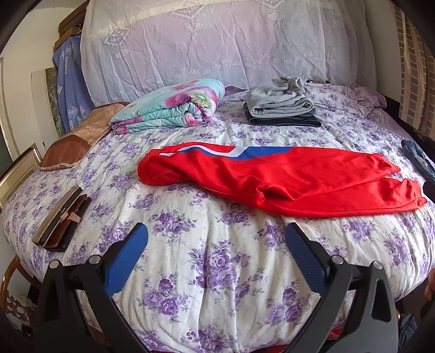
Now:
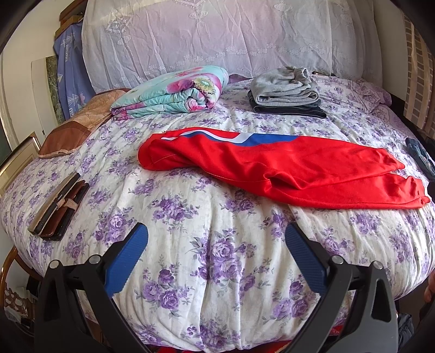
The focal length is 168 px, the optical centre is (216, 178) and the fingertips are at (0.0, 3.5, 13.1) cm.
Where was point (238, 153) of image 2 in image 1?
[233, 167]
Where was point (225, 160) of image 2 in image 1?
[220, 175]
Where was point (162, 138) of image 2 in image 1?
[160, 154]
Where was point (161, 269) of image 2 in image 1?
[161, 279]
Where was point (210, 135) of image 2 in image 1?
[206, 150]
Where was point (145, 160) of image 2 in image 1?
[144, 175]
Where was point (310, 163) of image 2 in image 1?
[303, 174]
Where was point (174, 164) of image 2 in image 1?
[172, 180]
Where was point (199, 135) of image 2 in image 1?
[195, 151]
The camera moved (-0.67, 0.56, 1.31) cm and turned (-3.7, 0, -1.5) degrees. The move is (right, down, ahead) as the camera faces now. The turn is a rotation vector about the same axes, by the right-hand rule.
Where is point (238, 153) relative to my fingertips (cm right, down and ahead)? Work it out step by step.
Same point in image 1: (233, 167)
Lens distortion: small
Without the rotation = (233, 167) rotated by (3.7, 0, 1.5) degrees = (234, 156)
Shift in x = 234 - 238 = -4 px, too small to triangulate
Depth by eye ~ 28.9 cm
Right of the camera ~ 4.0 cm
Down from the camera ~ -4.3 cm
Offset = (right, down, depth) - fingertips = (4.0, -4.3, 28.9) - (0.0, 3.5, 13.1) = (4.0, -7.8, 15.8) cm
Between the fingers? no
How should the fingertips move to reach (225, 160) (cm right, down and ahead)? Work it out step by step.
Same point in image 1: (220, 175)
Lens distortion: small
Without the rotation = (220, 175) rotated by (3.7, 0, 1.5) degrees = (220, 164)
Shift in x = 220 - 225 = -5 px, too small to triangulate
Depth by eye ~ 26.5 cm
Right of the camera = (x - centre x) * depth / focal length = (225 - 216) * 26.5 / 168 = 1.4 cm
Down from the camera = (y - centre y) * depth / focal length = (160 - 178) * 26.5 / 168 = -2.8 cm
Offset = (right, down, depth) - fingertips = (1.4, -2.8, 26.5) - (0.0, 3.5, 13.1) = (1.4, -6.3, 13.4) cm
Between the fingers? no
